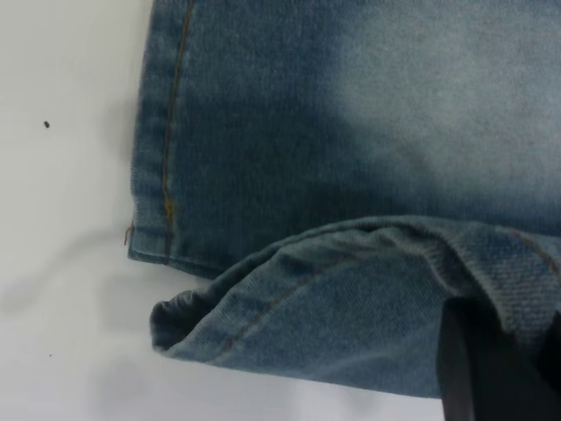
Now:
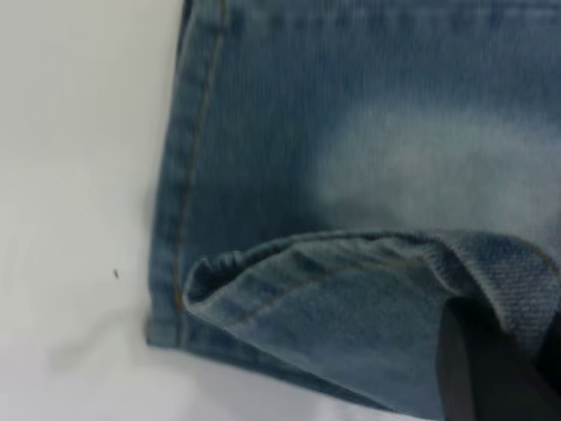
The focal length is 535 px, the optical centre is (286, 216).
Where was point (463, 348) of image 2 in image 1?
on the gripper
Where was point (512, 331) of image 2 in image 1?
on the gripper
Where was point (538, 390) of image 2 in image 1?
on the gripper
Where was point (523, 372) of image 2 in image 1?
on the gripper
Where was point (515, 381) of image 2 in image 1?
on the gripper
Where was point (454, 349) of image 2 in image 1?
on the gripper
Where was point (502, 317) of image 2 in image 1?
on the gripper
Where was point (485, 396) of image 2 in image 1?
on the gripper
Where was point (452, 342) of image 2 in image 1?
on the gripper
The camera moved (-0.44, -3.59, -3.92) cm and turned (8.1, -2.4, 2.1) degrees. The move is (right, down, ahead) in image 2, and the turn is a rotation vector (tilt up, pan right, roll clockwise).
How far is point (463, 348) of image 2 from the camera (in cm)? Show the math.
Same point in image 1: it moves with the camera, so can't triangulate
Depth ≈ 10.5 cm
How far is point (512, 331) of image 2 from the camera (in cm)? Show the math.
Same point in image 1: it moves with the camera, so can't triangulate
Depth ≈ 10.9 cm
